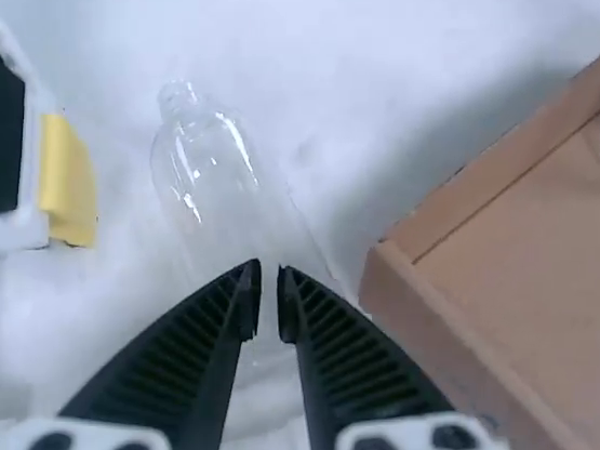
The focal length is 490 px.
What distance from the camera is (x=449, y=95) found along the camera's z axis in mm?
225

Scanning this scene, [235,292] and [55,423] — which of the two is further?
[235,292]

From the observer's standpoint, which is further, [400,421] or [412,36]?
[412,36]

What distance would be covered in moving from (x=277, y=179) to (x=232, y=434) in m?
0.10

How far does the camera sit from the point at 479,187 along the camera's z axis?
0.17 m

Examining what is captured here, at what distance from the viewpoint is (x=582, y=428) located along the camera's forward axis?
0.509 ft

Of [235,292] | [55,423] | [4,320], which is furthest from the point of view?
[4,320]

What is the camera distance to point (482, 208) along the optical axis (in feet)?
0.63

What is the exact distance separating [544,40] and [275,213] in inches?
6.14

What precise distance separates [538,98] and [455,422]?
0.609 feet

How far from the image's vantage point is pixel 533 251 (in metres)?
0.18

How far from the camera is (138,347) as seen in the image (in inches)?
3.88

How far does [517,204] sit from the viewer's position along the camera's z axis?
191 mm

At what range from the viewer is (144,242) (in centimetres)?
20.0

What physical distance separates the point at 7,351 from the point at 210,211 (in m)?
0.09

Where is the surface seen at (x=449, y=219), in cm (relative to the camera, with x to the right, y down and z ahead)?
(5.3, -0.2, 17.3)

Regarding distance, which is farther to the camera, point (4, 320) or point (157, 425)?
point (4, 320)

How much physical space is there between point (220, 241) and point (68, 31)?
15.7 cm

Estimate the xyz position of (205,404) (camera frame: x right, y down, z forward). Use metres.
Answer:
(-0.018, 0.034, 0.093)

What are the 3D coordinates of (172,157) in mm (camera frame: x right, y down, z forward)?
(-58, -30, 220)

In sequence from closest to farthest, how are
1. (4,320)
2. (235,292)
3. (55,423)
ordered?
1. (55,423)
2. (235,292)
3. (4,320)

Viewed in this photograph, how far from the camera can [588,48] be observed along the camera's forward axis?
0.760ft

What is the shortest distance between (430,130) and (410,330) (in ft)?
0.34
